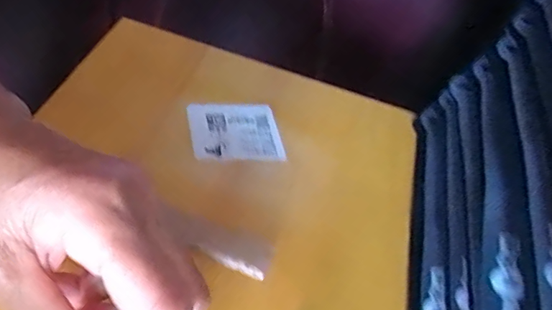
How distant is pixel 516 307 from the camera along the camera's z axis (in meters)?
0.202

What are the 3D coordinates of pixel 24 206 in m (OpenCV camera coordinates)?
(-0.082, 0.017, 0.141)

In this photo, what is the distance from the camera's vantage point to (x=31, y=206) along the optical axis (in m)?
0.141

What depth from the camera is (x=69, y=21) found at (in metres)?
0.544

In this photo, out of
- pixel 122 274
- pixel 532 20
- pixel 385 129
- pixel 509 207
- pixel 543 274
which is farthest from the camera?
pixel 385 129

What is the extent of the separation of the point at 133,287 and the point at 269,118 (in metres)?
0.200

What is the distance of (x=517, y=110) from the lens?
0.853 ft

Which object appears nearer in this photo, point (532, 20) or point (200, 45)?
point (532, 20)

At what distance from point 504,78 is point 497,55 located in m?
0.020

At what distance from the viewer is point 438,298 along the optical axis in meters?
0.250

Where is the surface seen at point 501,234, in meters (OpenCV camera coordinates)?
(0.097, 0.035, 0.225)

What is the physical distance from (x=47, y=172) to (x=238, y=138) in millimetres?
171

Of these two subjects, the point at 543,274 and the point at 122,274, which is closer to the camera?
the point at 122,274

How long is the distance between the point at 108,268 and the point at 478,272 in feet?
0.547

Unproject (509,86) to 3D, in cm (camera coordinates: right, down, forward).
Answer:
(12.2, -3.6, 27.6)

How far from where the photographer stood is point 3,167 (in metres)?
0.148

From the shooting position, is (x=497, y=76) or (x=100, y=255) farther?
(x=497, y=76)

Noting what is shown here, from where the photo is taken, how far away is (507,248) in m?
0.220

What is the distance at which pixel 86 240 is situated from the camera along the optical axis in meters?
0.138

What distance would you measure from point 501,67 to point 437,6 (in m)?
0.199

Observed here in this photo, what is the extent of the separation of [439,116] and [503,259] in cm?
13.4

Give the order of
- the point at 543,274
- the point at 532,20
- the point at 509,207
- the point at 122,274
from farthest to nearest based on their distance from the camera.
the point at 532,20 > the point at 509,207 > the point at 543,274 > the point at 122,274

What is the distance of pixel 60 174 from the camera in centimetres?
14.3
